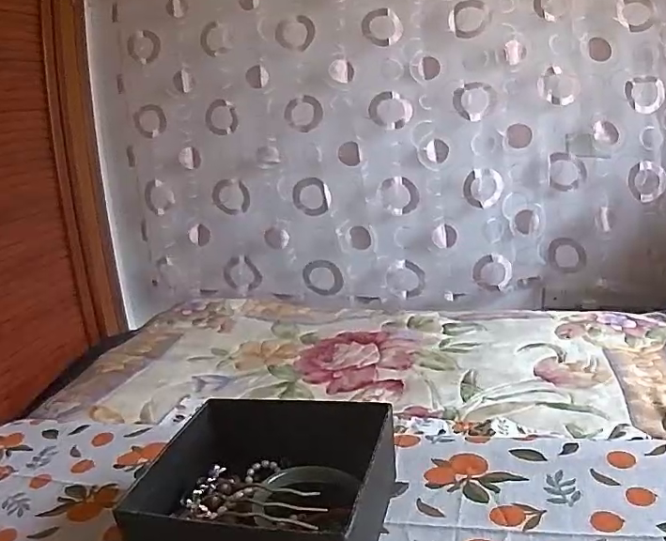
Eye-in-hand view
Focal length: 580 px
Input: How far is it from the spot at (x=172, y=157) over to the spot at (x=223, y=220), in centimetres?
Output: around 34.1 cm
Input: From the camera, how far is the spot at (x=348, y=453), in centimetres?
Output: around 34.9 cm
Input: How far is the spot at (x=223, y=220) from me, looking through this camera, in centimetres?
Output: around 229.8 cm
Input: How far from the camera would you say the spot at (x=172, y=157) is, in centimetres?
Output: around 227.6 cm
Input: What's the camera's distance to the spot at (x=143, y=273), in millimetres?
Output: around 2411 mm
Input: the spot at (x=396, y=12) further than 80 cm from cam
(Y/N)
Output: Y
